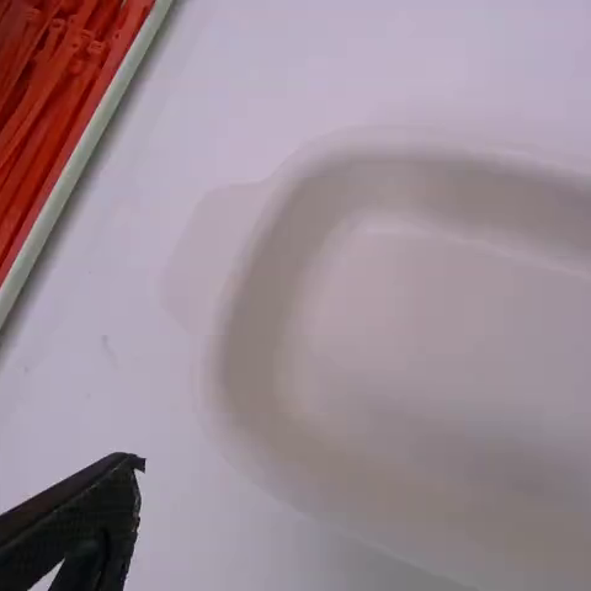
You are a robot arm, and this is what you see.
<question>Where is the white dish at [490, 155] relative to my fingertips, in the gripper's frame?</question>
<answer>Right 46 millimeters, up 42 millimeters, forward 122 millimeters</answer>
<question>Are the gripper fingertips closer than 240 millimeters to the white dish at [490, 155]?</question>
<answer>Yep</answer>
